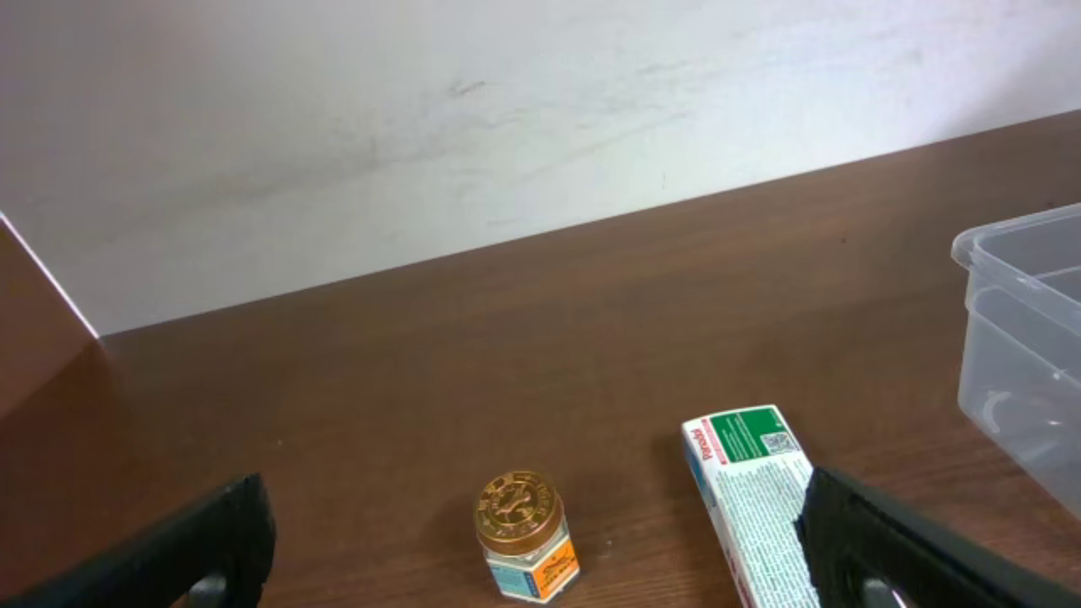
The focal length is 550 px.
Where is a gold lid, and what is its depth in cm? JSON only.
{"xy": [519, 505], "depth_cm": 24.1}
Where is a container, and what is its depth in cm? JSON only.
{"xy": [1019, 254], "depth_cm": 25.8}
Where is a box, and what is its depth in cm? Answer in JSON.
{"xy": [745, 455], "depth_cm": 26.7}
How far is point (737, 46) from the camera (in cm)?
55.0
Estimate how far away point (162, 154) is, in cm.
57.4
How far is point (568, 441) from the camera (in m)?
0.343
